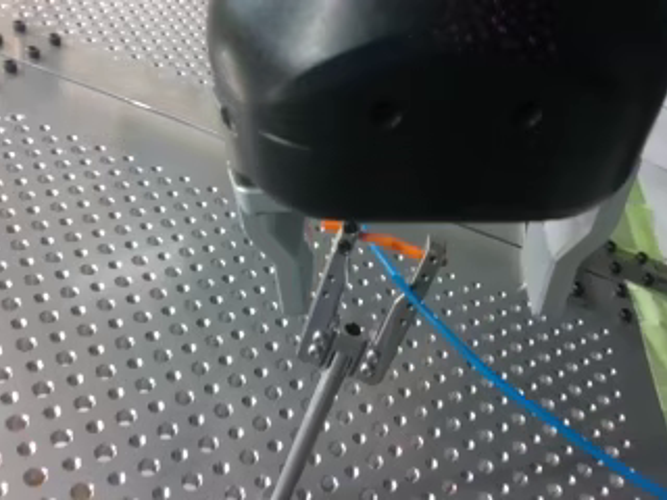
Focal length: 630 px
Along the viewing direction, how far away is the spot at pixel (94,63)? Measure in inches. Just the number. 21.0
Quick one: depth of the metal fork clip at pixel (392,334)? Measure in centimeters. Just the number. 20.5
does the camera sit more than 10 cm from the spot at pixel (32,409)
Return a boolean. True
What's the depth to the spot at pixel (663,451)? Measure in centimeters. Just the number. 37.4
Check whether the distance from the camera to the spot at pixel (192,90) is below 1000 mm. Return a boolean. True
